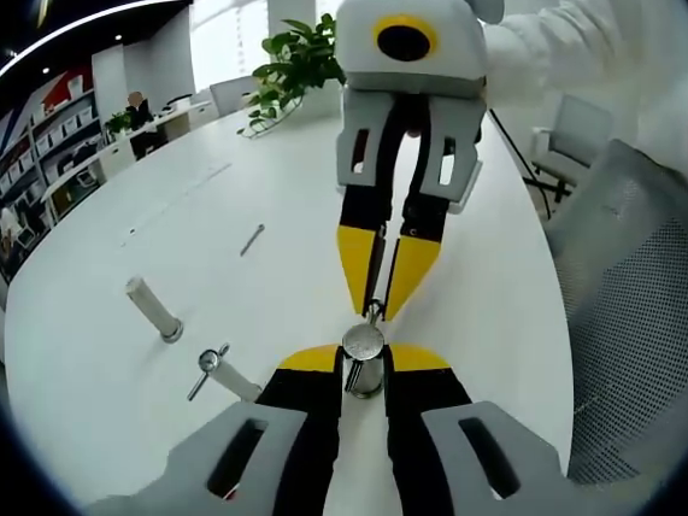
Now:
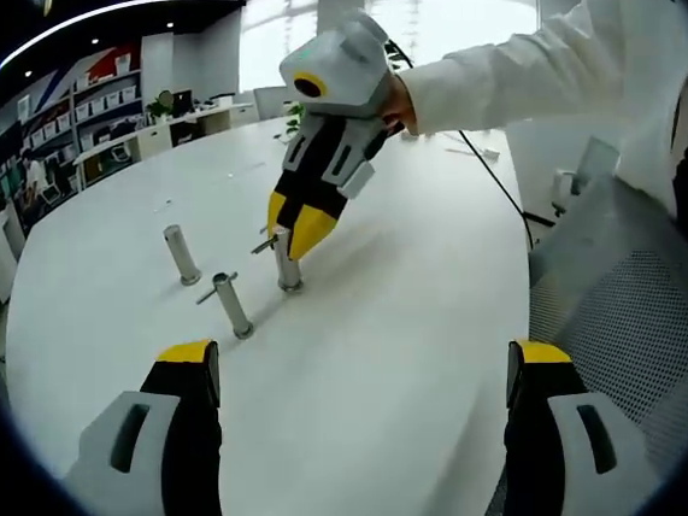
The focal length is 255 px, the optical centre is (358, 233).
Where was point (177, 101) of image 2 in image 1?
[135, 113]
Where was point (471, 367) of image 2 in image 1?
[521, 379]
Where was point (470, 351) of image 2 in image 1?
[516, 362]
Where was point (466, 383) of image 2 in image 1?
[520, 400]
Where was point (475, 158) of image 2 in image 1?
hidden
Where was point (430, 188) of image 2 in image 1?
hidden
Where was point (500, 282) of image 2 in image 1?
[526, 271]
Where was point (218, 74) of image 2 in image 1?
[172, 77]
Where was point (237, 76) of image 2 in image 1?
[192, 76]
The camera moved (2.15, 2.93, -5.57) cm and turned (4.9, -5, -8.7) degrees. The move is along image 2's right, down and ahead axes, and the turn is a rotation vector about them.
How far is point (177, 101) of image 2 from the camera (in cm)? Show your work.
Match in image 1: (135, 113)
Lens distortion: too large to triangulate
Depth ≈ 247.5 cm
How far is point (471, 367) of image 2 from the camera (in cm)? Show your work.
Match in image 1: (521, 379)
Lens distortion: too large to triangulate
Depth ≈ 17.3 cm
